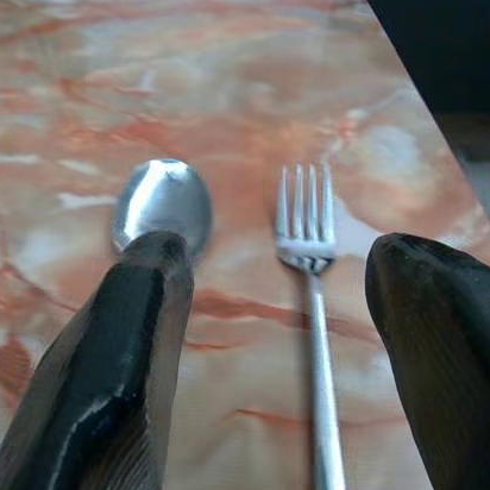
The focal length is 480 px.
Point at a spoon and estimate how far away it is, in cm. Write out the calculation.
Location: (163, 202)
Edge pixels: (117, 202), (211, 211)
Span in the image = sqrt((211 - 117)**2 + (211 - 202)**2) = 94 px
Actual span ~ 3.8 cm
Depth = focal length * actual span / span in the image = 480 * 3.8 / 94 = 19.4 cm
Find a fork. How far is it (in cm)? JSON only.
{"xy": [315, 345], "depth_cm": 15.9}
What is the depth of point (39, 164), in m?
0.240
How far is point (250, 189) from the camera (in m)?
0.223
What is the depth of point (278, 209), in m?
0.208
